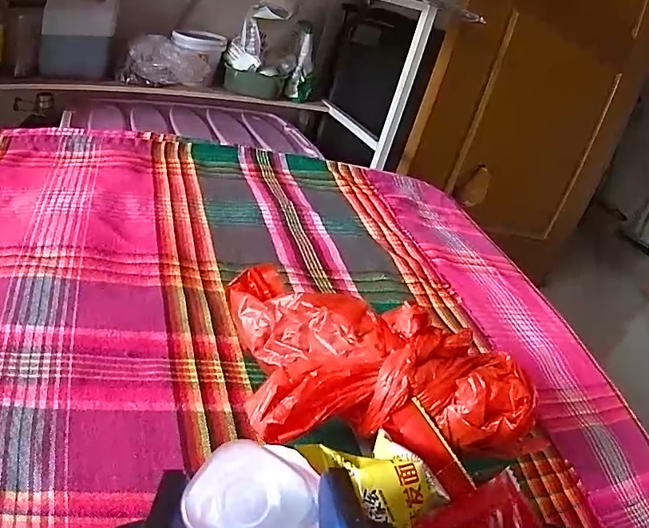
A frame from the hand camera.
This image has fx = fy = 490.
nearer item, the point at <273, 36> vs the yellow snack packet near <399, 482>: the yellow snack packet near <399, 482>
farther object (the crumpled orange-red plastic bag near <378, 358> | the wooden door near <562, 6>): the wooden door
the point at <2, 343> depth estimate: 160 mm
dist the crumpled orange-red plastic bag near <378, 358> to the yellow snack packet near <399, 482>: 44 mm
